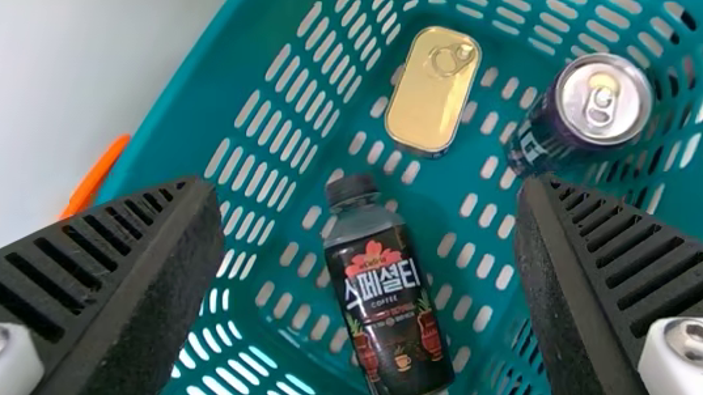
Tell me the actual length of the gold tin. In m, please. Return JSON.
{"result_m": 0.103}

Need the farther of the dark can and the gold tin from the camera. Return JSON.
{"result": "gold tin"}

How about the gold tin, does it exceed 0.04 m across? Return JSON.
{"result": true}

what depth is the dark coffee bottle at
In m, please. Return JSON.
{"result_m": 0.350}

